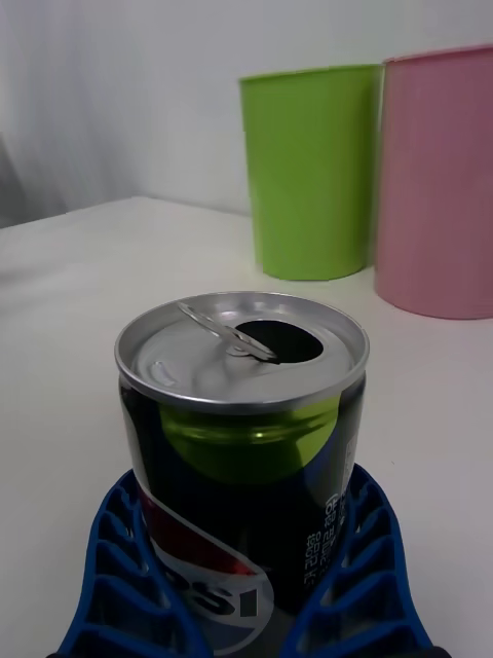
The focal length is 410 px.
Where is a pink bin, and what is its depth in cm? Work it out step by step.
Pixel: (435, 222)
Edge pixels: (434, 53), (434, 315)
Span in the image = 315 − 53 = 262 px
True span ≈ 21.8 cm
Depth = focal length × true span ÷ span in the image = 410 × 21.8 ÷ 262 = 34.1 cm
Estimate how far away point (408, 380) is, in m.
0.316
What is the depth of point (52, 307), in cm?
48.9
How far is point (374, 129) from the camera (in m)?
0.422
